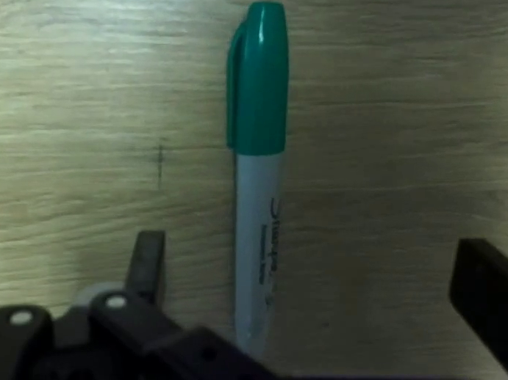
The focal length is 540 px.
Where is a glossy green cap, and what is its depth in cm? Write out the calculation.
Pixel: (256, 70)
Opposite edges: (257, 2), (257, 155)
Size in the image = 155 - 2 = 153 px
True size: about 5.2 cm
Distance = focal length * true size / size in the image = 540 * 5.2 / 153 = 18.4 cm
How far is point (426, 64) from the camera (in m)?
0.208
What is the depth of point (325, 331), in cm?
23.7
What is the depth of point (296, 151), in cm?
21.3
